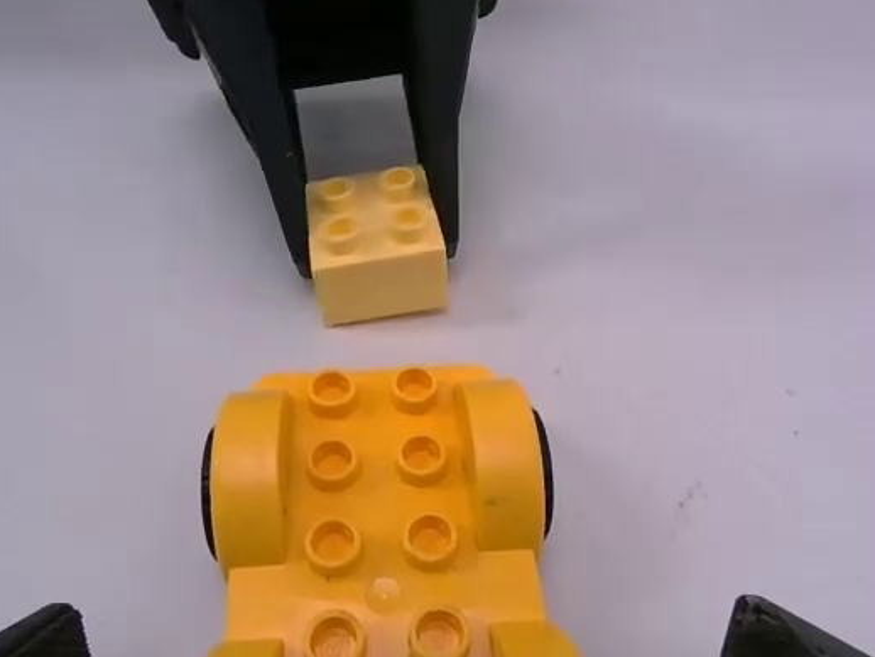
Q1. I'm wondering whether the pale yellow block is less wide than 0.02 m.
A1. No

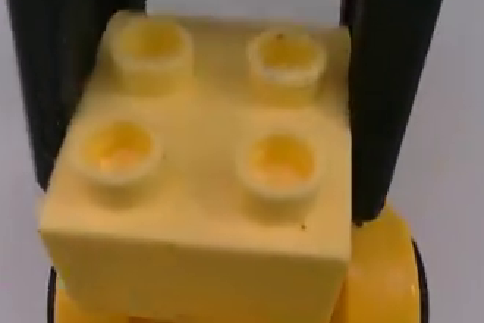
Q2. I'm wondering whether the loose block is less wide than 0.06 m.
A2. Yes

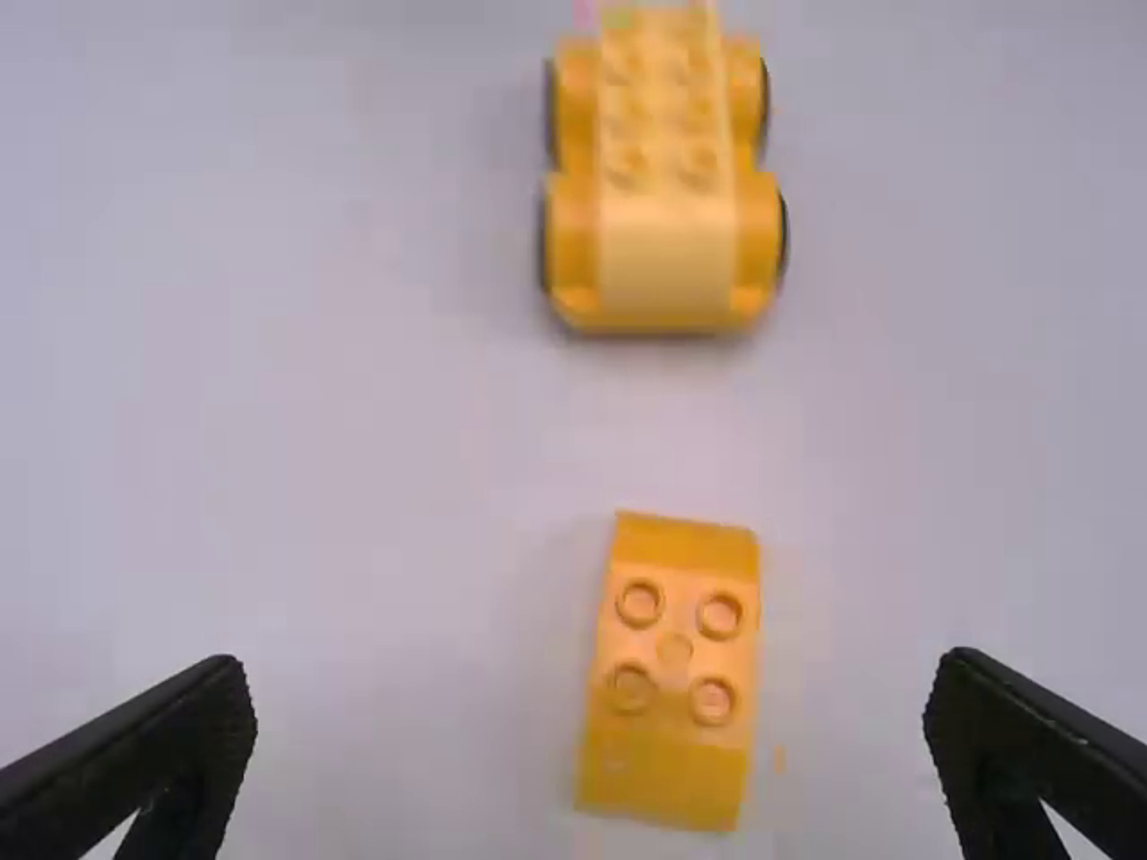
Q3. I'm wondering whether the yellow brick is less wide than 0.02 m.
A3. No

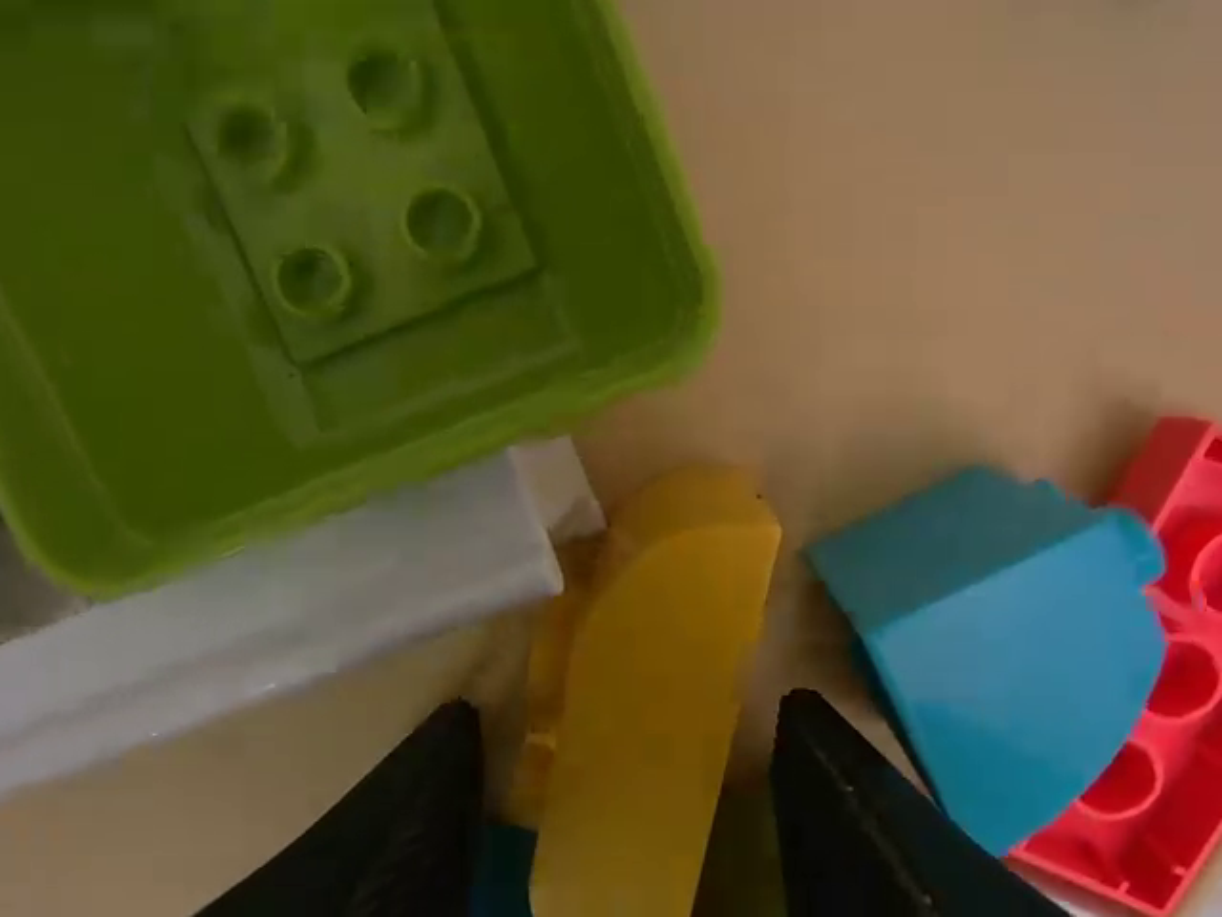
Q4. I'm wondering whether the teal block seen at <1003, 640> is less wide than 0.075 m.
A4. Yes

